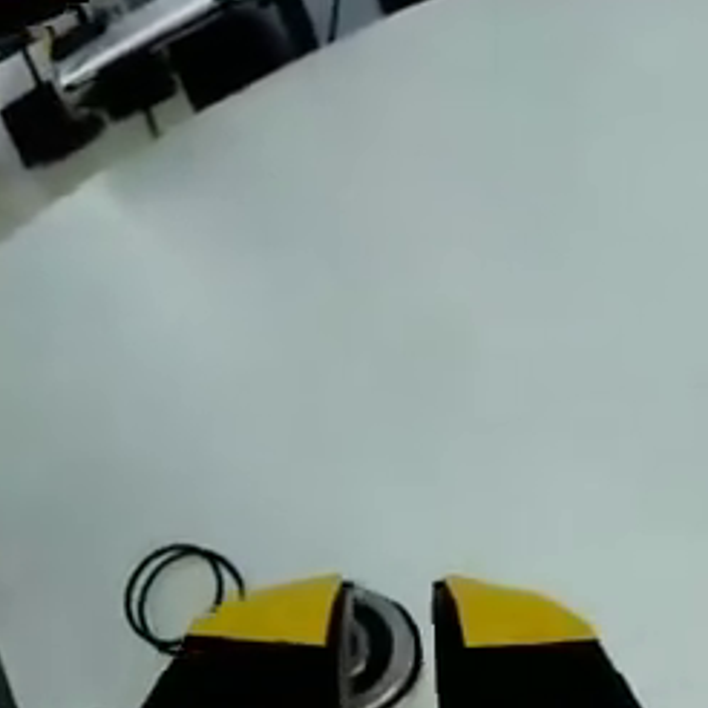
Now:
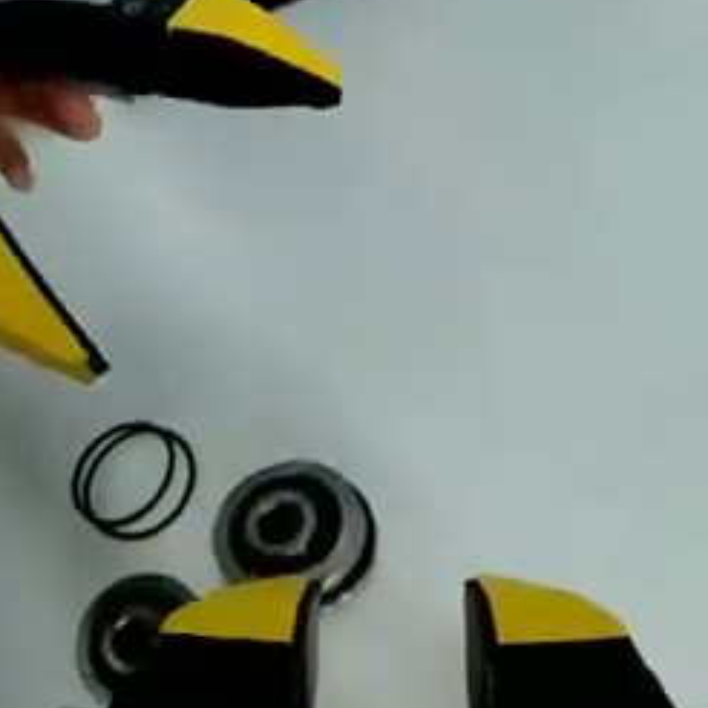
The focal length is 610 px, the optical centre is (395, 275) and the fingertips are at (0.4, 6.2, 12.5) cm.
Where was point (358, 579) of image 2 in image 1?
[407, 689]
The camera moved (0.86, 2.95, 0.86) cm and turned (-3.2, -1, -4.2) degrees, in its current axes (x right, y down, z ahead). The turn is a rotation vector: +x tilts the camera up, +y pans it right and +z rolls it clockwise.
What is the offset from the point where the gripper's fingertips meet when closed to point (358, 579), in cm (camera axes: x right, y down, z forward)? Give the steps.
In image 1: (407, 689)
Lens distortion: too large to triangulate
Depth by eye ≈ 14.1 cm
Right of the camera ≈ -0.9 cm
Down from the camera ≈ 7.7 cm
From the fingertips = (right, down, depth) - fingertips = (-0.9, 7.7, 14.1) - (0.4, 6.2, 12.5) = (-1.3, 1.5, 1.6) cm
Between the fingers? no
